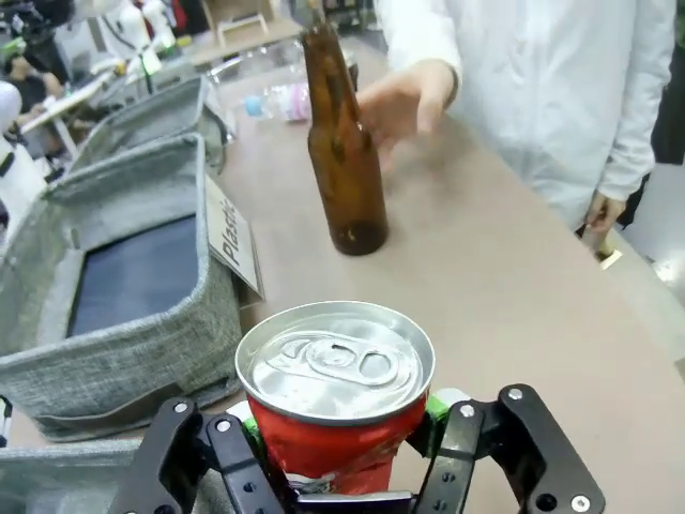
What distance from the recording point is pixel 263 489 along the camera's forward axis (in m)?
0.075

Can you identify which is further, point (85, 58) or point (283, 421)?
point (85, 58)

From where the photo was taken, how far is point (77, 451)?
0.527 ft

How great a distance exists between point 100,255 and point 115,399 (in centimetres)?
26.4

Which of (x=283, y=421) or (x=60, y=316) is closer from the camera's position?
(x=283, y=421)

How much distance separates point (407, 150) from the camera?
465mm

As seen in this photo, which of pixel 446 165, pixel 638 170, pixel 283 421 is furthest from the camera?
pixel 638 170

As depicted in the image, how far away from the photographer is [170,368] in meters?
0.226

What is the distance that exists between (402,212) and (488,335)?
0.160 metres

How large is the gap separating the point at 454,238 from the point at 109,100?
2.141 m

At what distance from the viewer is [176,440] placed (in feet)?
0.288

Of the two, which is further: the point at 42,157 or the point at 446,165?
the point at 42,157

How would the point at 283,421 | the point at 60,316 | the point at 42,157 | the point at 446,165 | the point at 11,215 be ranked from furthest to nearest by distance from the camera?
1. the point at 42,157
2. the point at 11,215
3. the point at 446,165
4. the point at 60,316
5. the point at 283,421

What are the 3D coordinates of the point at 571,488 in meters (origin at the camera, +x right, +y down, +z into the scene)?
(0.049, 0.048, 0.064)

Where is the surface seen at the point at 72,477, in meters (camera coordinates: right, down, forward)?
(-0.191, 0.149, 0.196)

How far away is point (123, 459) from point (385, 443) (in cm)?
15.8

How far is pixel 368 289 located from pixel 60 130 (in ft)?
8.045

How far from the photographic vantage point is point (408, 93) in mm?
347

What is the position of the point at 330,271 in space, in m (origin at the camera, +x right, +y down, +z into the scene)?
(-0.012, 0.005, 0.345)

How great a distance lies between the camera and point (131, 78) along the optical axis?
1746 mm

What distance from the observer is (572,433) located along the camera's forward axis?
208 millimetres

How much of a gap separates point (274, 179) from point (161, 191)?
0.464ft

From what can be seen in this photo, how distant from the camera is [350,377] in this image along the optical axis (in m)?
0.102
